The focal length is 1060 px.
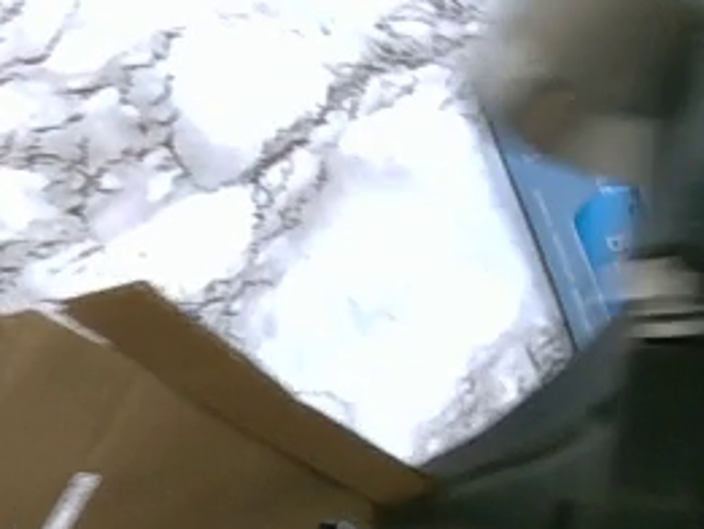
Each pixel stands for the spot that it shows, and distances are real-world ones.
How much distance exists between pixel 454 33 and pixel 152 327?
28.4 cm

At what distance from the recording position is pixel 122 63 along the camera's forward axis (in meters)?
0.320

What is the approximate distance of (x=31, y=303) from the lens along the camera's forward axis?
0.267m

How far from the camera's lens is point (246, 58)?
1.156ft

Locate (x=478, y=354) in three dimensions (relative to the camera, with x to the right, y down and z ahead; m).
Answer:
(0.041, 0.031, 0.360)

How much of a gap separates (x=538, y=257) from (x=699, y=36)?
33.2cm

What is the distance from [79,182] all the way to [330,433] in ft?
0.449

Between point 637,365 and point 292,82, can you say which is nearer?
point 637,365

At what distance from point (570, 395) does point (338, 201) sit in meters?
0.193

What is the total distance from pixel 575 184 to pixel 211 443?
0.755ft

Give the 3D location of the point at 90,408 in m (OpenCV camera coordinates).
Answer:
(-0.044, 0.024, 0.172)

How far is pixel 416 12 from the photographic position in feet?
1.365

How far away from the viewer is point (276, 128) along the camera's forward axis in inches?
13.66

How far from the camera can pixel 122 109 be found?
0.312 m

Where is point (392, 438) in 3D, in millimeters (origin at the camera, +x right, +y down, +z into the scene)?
(12, 53, 322)

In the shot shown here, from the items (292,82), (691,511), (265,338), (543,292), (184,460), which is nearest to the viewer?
(691,511)

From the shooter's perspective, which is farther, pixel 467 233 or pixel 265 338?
pixel 467 233

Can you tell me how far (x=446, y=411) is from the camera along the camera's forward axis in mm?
340

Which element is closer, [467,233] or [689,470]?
[689,470]

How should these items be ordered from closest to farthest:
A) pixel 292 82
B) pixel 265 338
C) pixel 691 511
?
pixel 691 511 < pixel 265 338 < pixel 292 82

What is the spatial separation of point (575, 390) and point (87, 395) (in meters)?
0.077

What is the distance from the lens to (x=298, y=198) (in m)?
0.340

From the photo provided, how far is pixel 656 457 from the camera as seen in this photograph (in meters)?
0.112
